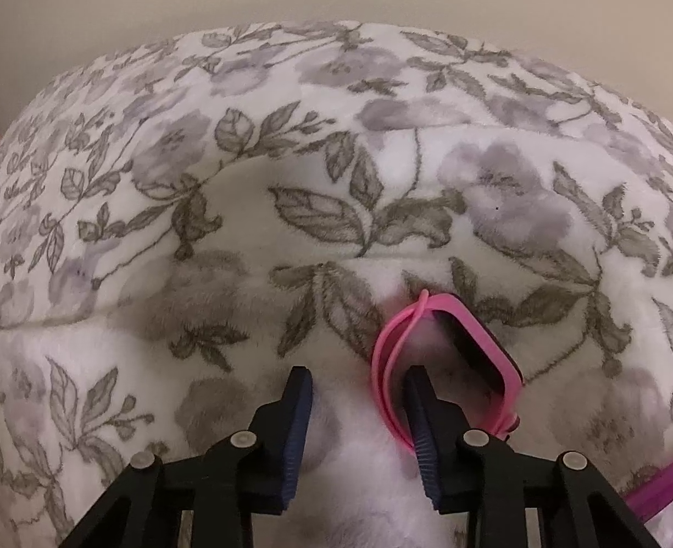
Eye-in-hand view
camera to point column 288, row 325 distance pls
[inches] 5.2 in
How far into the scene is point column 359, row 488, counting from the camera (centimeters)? 10.4 cm
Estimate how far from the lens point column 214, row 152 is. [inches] 7.3 in
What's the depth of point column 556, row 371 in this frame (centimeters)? 11.3 cm
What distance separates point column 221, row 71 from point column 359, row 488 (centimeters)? 29.4 cm
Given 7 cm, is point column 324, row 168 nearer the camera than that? No
